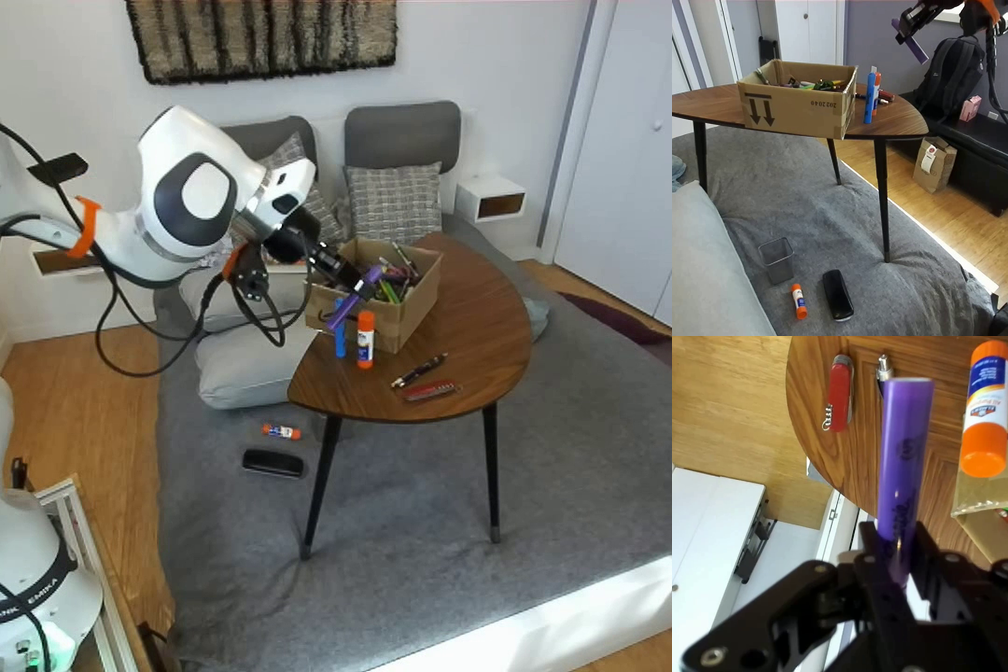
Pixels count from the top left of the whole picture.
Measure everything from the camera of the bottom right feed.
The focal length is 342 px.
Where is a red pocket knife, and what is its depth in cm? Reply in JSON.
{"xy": [840, 397], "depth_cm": 31.9}
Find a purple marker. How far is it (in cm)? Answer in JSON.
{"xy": [907, 448], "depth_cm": 12.4}
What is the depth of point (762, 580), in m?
2.685
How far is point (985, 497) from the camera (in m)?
0.253
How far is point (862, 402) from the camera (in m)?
0.338
